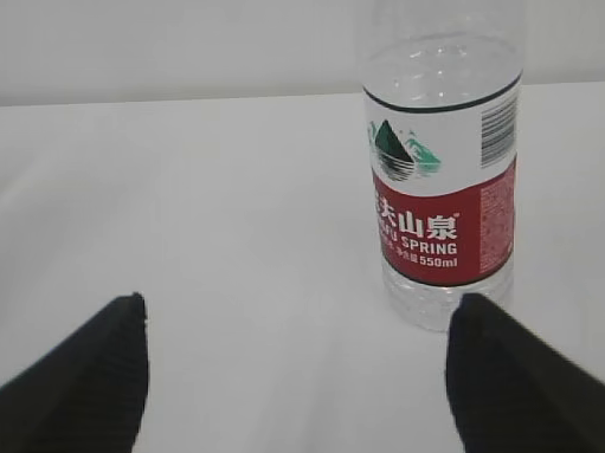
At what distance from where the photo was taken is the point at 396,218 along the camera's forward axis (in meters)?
0.225

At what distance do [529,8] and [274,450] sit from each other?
336mm

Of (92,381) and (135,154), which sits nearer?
(92,381)

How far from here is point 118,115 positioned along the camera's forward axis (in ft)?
1.527

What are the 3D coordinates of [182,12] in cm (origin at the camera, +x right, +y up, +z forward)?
(-9.4, 16.8, 44.8)

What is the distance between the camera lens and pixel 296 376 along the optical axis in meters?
0.252

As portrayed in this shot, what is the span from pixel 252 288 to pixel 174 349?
0.159ft

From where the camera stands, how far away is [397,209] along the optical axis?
0.222 meters

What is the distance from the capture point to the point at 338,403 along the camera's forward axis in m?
0.239

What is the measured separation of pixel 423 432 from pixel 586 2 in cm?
31.8

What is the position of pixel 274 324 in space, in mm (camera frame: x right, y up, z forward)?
(-13, -46, 276)

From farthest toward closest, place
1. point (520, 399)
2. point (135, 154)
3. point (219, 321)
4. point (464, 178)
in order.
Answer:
point (135, 154) → point (219, 321) → point (464, 178) → point (520, 399)

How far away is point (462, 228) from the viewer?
21.7 cm

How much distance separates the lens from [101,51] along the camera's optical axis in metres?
0.482

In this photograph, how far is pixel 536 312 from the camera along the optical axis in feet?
0.841

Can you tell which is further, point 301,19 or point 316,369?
point 301,19

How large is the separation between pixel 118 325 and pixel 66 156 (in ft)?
1.199

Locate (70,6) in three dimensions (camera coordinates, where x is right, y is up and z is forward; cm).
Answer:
(-18.6, 17.6, 45.9)

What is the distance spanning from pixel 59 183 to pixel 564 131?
330mm

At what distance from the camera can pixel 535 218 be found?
0.301 m

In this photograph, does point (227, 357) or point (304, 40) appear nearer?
point (227, 357)

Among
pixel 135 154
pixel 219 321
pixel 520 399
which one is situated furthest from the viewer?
pixel 135 154

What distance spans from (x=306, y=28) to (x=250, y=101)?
0.070 meters
